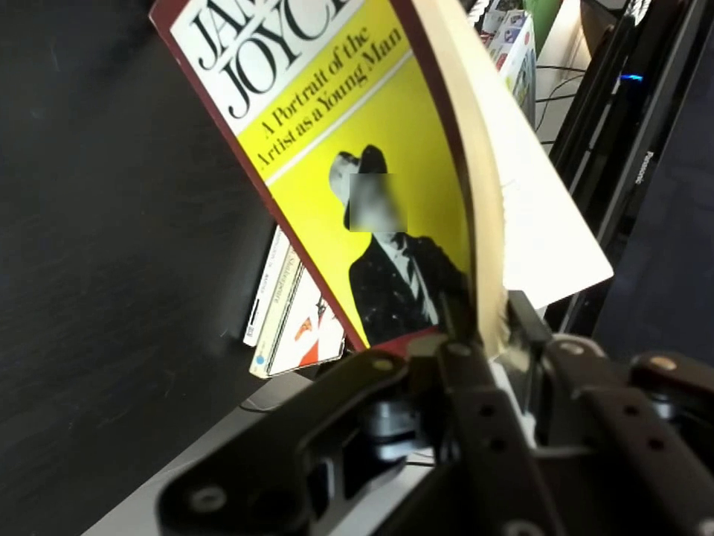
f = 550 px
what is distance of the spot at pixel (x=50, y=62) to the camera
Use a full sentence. From the lens, the spot at pixel (x=50, y=62) is about 19.9cm away.
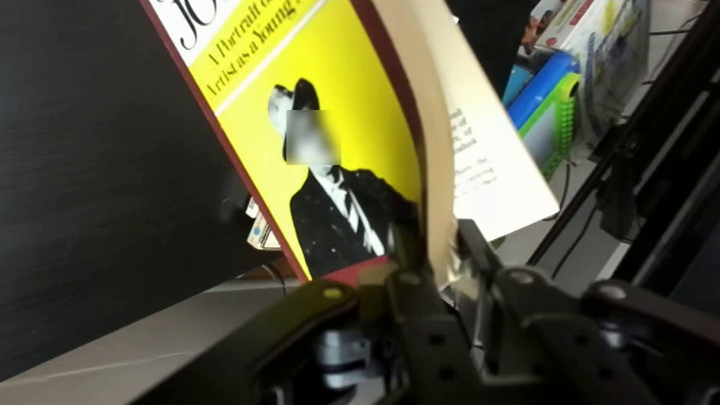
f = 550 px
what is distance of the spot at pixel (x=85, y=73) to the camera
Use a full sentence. From the lens, the spot at pixel (x=85, y=73) is about 26.8cm away.
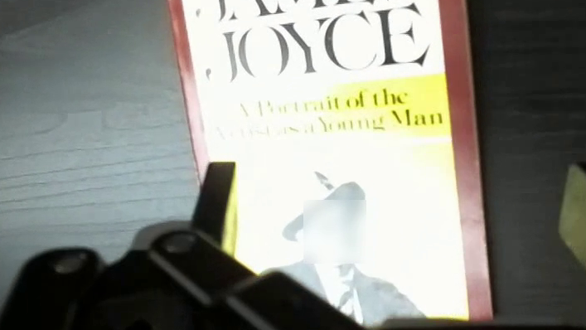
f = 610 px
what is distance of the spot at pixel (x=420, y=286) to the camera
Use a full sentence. From the lens, the spot at pixel (x=420, y=286) is about 23.5cm away.
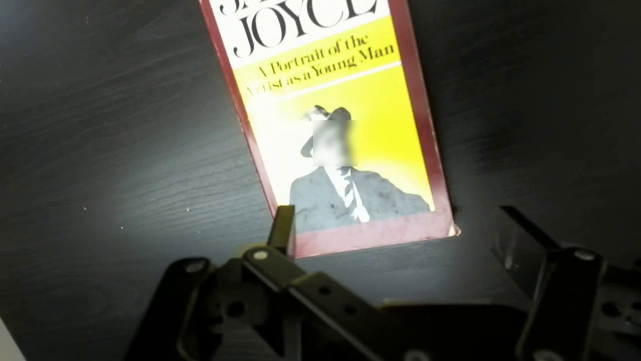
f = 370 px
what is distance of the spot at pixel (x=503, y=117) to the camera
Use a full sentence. From the lens, the spot at pixel (x=503, y=117) is about 19.2cm away.
